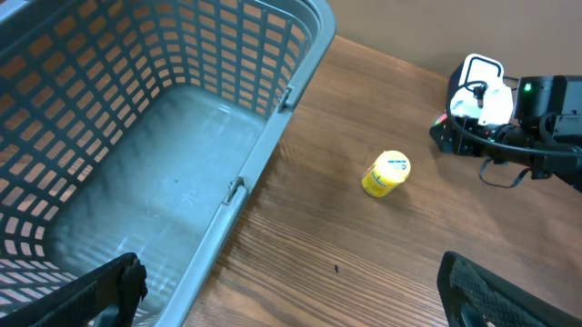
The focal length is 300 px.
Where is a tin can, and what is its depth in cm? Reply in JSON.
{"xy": [385, 176], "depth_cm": 48.3}
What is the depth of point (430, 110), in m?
0.674
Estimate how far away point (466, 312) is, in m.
0.082
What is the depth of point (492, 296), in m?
0.070
